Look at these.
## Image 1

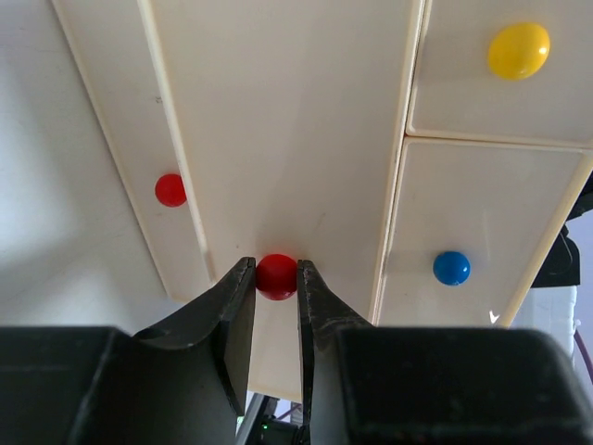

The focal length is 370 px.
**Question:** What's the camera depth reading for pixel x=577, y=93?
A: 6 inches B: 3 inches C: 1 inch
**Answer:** A: 6 inches

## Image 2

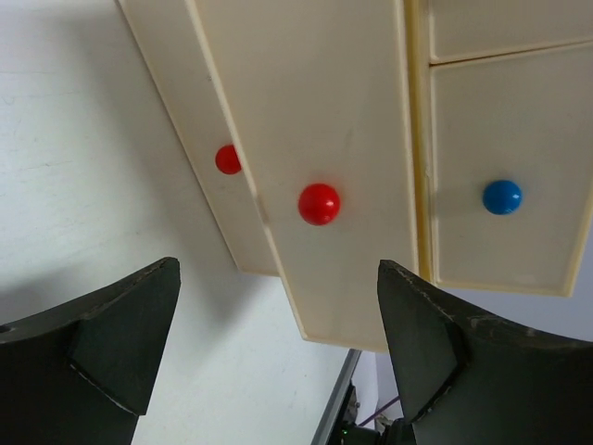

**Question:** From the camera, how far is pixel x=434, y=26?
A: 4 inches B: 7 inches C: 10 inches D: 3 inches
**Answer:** B: 7 inches

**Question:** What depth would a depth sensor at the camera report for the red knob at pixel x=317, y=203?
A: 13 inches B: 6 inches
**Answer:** B: 6 inches

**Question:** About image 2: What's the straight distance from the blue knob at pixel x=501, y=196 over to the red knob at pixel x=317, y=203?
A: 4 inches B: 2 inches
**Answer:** A: 4 inches

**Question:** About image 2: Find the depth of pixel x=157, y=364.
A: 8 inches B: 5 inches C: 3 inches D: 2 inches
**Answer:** B: 5 inches

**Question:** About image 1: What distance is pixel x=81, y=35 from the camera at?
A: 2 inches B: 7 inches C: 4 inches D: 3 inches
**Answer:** B: 7 inches

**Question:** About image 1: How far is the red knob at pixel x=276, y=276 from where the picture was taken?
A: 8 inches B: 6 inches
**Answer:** B: 6 inches

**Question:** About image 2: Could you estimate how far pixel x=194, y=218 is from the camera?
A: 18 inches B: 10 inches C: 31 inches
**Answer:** B: 10 inches

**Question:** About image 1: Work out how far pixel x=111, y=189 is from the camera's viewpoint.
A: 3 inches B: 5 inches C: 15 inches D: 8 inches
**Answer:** D: 8 inches

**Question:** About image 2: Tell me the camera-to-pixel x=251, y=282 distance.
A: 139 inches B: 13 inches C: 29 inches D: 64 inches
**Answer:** B: 13 inches

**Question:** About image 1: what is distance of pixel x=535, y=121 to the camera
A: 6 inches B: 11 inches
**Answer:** A: 6 inches

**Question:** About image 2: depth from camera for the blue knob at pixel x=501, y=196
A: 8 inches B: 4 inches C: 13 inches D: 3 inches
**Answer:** A: 8 inches

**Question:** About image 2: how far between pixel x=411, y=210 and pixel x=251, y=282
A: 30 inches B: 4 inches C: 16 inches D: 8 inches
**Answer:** D: 8 inches

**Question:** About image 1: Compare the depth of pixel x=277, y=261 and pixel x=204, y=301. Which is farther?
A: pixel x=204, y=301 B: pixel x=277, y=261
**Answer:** B: pixel x=277, y=261

